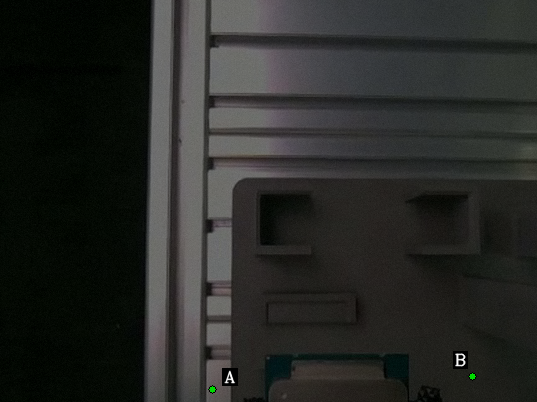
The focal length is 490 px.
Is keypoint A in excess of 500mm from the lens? No.
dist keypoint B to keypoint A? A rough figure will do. Looks like 164mm.
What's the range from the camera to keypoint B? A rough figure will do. Keypoint B sits about 294mm away.
